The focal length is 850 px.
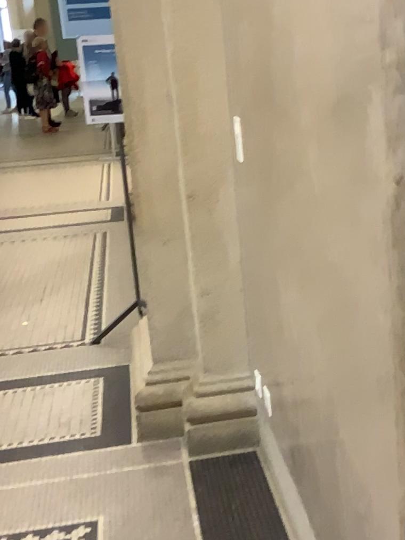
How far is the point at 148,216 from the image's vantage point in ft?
10.6

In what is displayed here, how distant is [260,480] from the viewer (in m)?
2.90

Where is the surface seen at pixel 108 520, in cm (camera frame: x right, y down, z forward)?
(-30, 81, 279)

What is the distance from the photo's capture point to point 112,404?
12.0ft

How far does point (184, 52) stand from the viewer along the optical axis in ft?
9.58

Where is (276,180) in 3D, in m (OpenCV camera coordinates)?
(0.18, -0.22, 2.11)

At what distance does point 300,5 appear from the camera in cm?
162

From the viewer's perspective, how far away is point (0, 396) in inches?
153

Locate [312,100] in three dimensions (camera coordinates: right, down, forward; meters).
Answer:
(0.21, -0.33, 1.62)

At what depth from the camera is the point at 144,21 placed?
2976 mm

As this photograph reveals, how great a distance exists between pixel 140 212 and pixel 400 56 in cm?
220

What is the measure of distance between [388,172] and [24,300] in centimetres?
409

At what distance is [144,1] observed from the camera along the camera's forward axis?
2946 mm

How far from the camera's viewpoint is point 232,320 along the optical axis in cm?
310

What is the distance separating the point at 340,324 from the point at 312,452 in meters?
0.58

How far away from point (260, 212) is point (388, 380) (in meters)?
1.18
